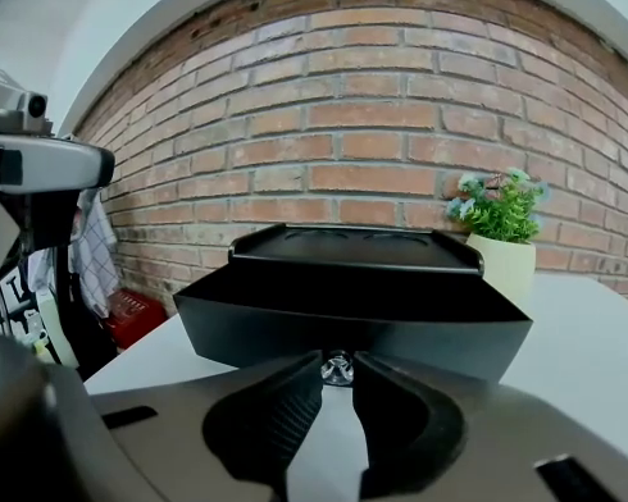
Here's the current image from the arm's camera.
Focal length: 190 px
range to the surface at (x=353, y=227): 367 millimetres
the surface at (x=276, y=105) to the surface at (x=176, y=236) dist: 452 millimetres
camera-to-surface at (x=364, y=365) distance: 84 millimetres
